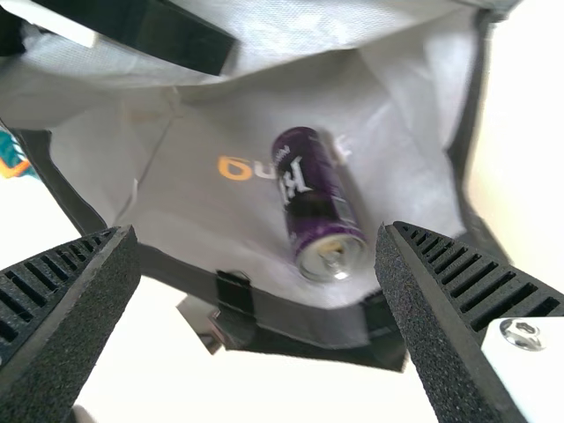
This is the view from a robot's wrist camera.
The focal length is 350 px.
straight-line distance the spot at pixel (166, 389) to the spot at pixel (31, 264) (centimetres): 29
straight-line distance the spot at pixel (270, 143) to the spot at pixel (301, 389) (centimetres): 27
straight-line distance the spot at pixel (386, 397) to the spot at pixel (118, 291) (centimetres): 25
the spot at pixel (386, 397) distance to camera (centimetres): 27
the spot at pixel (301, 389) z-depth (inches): 12
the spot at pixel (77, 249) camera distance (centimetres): 10
